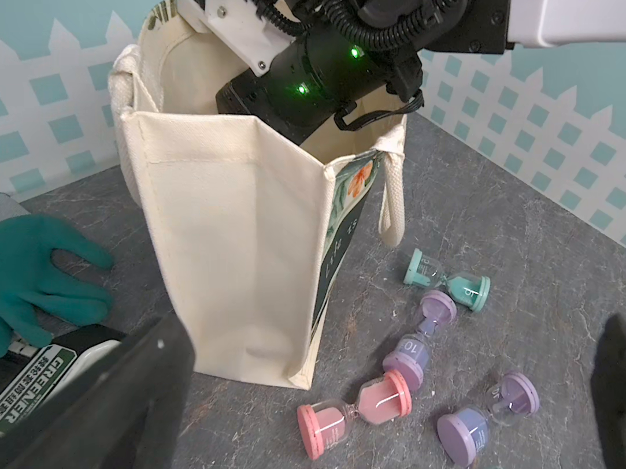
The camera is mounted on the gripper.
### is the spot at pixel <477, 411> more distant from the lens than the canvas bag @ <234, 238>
yes

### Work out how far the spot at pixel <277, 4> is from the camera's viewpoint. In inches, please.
Its depth is about 9.9 in.

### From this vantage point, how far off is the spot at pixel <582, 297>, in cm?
49.7 cm from the camera.

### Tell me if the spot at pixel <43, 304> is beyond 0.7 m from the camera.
no

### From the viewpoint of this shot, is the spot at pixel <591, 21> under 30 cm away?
yes

